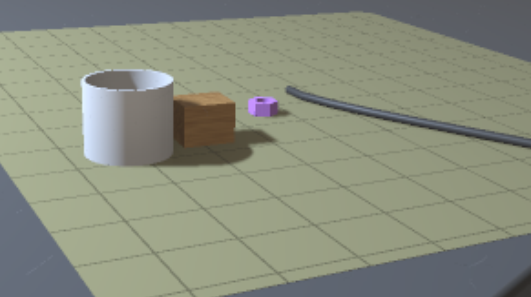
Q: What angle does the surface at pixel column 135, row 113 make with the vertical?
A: 0 degrees
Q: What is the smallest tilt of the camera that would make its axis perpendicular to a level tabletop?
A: 72 degrees
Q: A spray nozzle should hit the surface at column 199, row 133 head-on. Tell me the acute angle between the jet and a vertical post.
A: 90 degrees
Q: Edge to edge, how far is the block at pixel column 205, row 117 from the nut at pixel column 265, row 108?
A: 3.0 centimetres
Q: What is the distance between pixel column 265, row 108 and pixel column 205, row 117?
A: 5.6 centimetres
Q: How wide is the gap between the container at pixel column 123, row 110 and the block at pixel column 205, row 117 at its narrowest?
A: 0.5 centimetres
